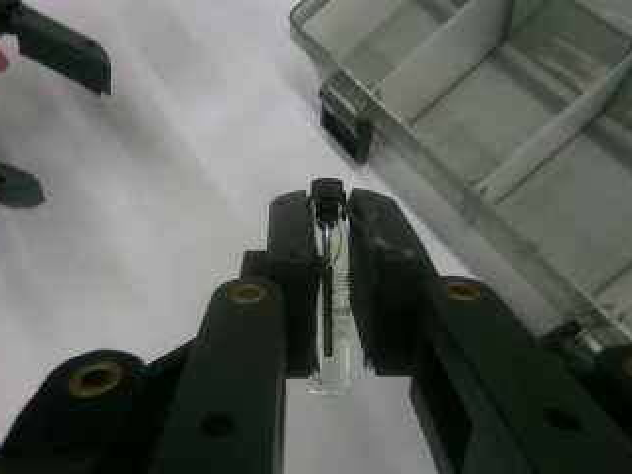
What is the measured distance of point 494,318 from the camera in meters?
0.067

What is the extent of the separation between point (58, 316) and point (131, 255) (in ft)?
0.170

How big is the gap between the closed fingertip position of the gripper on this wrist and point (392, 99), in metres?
0.077

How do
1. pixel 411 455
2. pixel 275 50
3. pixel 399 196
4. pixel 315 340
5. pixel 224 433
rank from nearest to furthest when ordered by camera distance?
pixel 224 433
pixel 315 340
pixel 411 455
pixel 399 196
pixel 275 50

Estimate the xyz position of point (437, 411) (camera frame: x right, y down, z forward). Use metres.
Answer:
(0.020, 0.028, 0.070)

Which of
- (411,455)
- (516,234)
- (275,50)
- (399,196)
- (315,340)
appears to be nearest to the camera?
(315,340)

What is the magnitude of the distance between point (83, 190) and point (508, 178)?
8.14 inches

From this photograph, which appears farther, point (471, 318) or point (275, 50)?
point (275, 50)

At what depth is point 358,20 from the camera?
18.8 centimetres

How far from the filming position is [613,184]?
0.159m

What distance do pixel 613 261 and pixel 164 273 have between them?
0.183m

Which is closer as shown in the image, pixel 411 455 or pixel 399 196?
pixel 411 455

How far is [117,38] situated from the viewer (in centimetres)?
24.4

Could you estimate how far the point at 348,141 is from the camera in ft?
0.593

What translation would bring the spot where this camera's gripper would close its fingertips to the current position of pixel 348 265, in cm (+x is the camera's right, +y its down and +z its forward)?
(0.3, 0.0, -1.5)

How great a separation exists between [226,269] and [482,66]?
0.141m

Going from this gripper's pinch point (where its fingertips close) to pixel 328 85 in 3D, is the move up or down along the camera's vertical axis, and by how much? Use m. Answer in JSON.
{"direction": "up", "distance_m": 0.063}

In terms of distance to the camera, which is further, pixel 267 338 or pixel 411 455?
pixel 411 455

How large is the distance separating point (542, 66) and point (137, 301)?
204 millimetres

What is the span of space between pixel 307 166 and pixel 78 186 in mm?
131

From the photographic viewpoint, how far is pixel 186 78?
0.735ft

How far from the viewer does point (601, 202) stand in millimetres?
159

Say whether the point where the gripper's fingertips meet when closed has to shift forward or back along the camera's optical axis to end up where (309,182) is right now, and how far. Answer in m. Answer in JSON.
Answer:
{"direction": "forward", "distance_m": 0.079}

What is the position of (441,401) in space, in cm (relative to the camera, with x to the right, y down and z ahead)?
(2.0, 2.7, 7.1)

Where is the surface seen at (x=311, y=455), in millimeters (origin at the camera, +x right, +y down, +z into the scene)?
(-2, 85, 167)

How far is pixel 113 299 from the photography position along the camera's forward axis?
207 mm

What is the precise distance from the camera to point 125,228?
0.214 m
